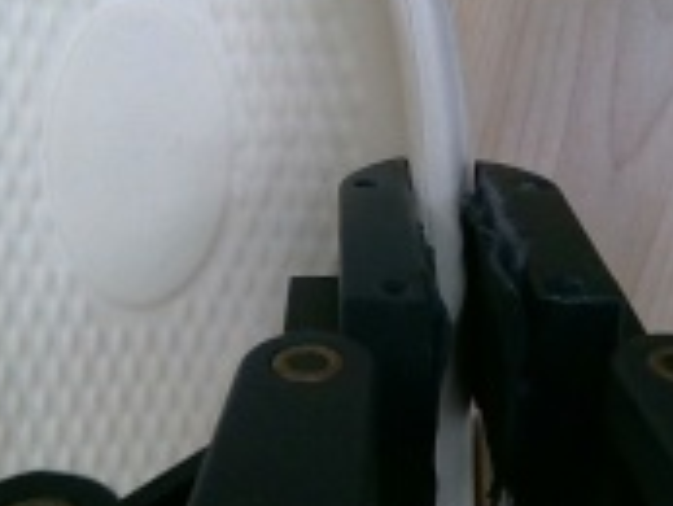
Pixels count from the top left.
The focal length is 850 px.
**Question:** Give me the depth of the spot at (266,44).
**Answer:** It's about 134 mm away.

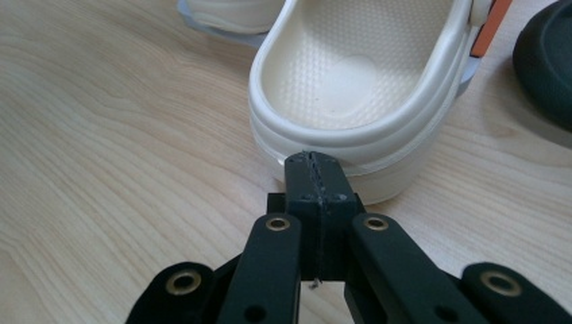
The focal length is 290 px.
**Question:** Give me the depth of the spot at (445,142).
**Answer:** It's about 160 mm away.

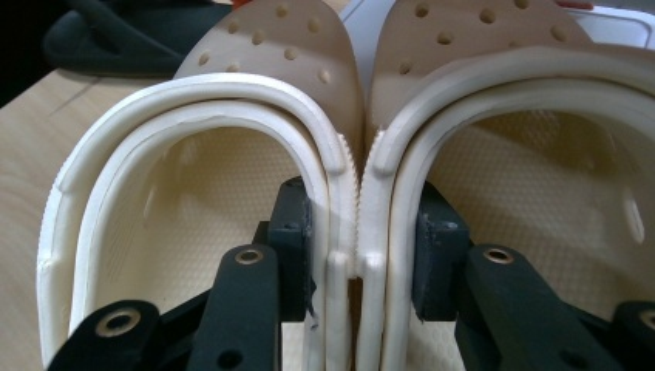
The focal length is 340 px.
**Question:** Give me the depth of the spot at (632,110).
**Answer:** It's about 76 mm away.

